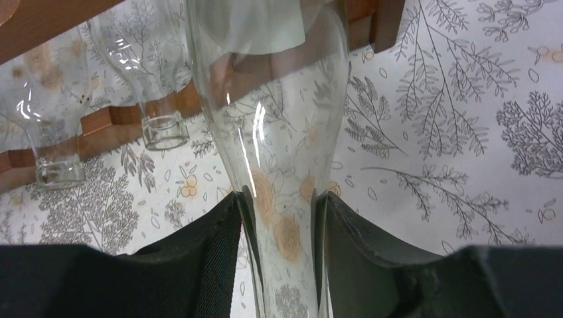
**Camera-to-spot at pixel 230,55 range? Answer in cm.**
16.6 cm

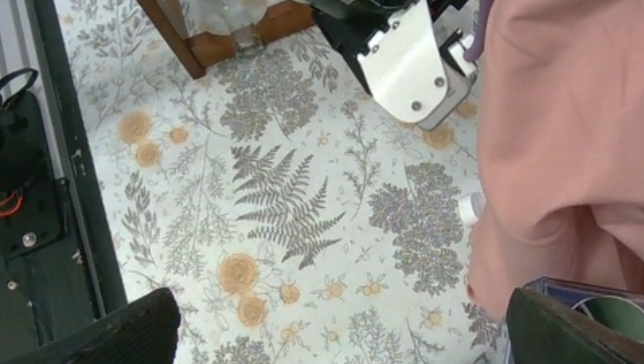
**Camera-to-spot at pixel 222,155 range? Answer in cm.**
62.4 cm

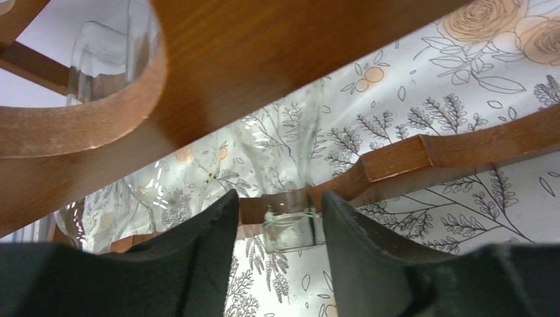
**Camera-to-spot at pixel 78,148 range? Answer in cm.**
7.1 cm

